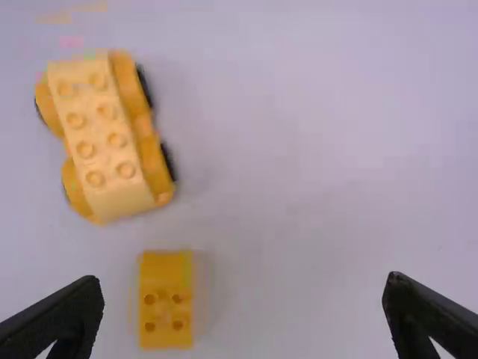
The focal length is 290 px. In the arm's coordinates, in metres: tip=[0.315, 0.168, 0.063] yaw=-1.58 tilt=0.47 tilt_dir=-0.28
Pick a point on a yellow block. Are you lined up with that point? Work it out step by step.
Yellow block: at (165, 271)
Where the gripper would land: (221, 235)
Gap right in the image ~ -0.035 m
Gap up in the image ~ -0.016 m
Image right, in the arm's axes = (cos(yaw), sin(yaw)) = (cos(-1.58), sin(-1.58)) = (-0.009, -1.000)
Image up, in the arm's axes = (-sin(yaw), cos(yaw)) = (1.000, -0.009)
Move = gap right * image right + gap up * image up = -0.035 * (-0.009, -1.000) + (-0.016) * (1.000, -0.009) = (-0.016, 0.035) m
New position = tip + move = (0.315, 0.168) + (-0.016, 0.035) = (0.299, 0.203) m
Distance to move = sqrt((-0.016)**2 + 0.035**2) = 0.038 m
Lined up (within 0.02 m)? 0.038 >= 0.02, so no
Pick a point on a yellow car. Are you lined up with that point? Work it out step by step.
Yellow car: at (93, 102)
Where the gripper would land: (221, 235)
Gap right in the image ~ -0.068 m
Gap up in the image ~ 0.077 m
Image right, in the arm's axes = (cos(yaw), sin(yaw)) = (cos(-1.58), sin(-1.58)) = (-0.009, -1.000)
Image up, in the arm's axes = (-sin(yaw), cos(yaw)) = (1.000, -0.009)
Move = gap right * image right + gap up * image up = -0.068 * (-0.009, -1.000) + 0.077 * (1.000, -0.009) = (0.078, 0.067) m
New position = tip + move = (0.315, 0.168) + (0.078, 0.067) = (0.393, 0.235) m
Distance to move = sqrt(0.078**2 + 0.067**2) = 0.103 m
Lined up (within 0.02 m)? 0.103 >= 0.02, so no
